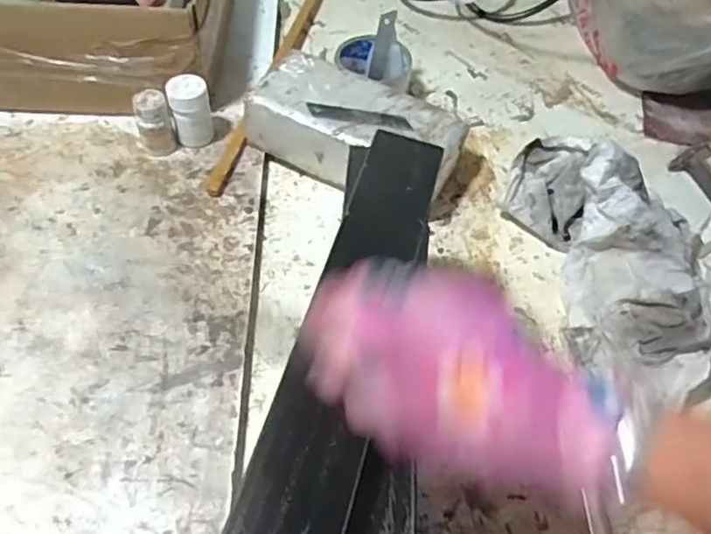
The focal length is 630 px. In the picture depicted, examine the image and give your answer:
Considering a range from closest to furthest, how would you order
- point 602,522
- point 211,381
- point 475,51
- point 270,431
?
point 602,522 → point 270,431 → point 211,381 → point 475,51

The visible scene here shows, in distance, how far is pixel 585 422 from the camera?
0.252 meters

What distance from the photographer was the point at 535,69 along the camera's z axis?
796 millimetres

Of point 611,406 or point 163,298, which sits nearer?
point 611,406

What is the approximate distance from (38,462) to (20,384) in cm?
6.9

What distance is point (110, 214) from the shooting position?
0.591 meters

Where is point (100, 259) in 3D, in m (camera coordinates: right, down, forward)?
(-0.226, -0.007, 0.559)

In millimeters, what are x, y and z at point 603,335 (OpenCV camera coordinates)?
(210, 58, 533)

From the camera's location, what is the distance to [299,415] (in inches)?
11.84

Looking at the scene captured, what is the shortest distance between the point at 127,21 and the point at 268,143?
170 millimetres

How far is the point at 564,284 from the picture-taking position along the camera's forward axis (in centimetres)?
57.7

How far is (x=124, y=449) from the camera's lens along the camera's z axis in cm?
45.7

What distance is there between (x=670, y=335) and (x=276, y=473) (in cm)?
39.8

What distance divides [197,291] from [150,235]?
79 mm

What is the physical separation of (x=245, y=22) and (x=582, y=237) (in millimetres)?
506

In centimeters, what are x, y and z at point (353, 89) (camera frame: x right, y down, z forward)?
(-0.2, -17.9, 63.6)

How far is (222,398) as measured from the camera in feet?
1.590

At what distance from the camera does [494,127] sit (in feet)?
2.375

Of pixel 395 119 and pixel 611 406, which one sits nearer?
pixel 611 406

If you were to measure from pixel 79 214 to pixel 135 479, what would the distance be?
0.266 metres

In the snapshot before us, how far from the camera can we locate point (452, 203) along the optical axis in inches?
25.37

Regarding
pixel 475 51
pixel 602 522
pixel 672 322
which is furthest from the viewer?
pixel 475 51

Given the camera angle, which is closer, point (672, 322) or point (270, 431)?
point (270, 431)
